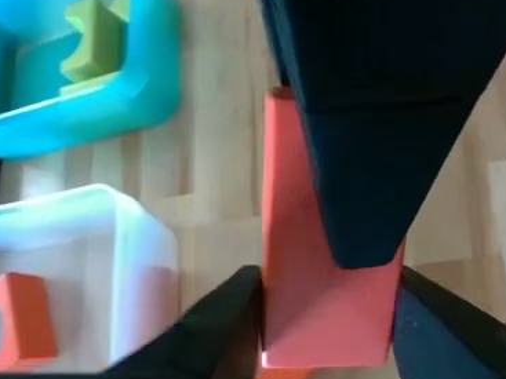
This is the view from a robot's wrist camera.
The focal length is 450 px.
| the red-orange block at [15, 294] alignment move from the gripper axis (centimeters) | left: 19.1 / down: 9.7 |
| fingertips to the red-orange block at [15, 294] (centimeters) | 26.7 |
